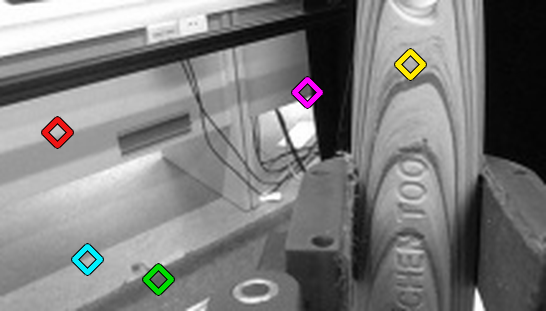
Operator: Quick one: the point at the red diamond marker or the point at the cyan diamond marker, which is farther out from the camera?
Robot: point at the cyan diamond marker
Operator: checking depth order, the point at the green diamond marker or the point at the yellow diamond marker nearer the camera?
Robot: point at the yellow diamond marker
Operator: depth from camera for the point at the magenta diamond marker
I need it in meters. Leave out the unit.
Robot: 1.84
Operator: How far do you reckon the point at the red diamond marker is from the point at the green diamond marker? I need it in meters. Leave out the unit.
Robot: 0.48
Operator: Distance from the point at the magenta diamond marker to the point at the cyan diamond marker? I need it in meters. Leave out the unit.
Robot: 0.85
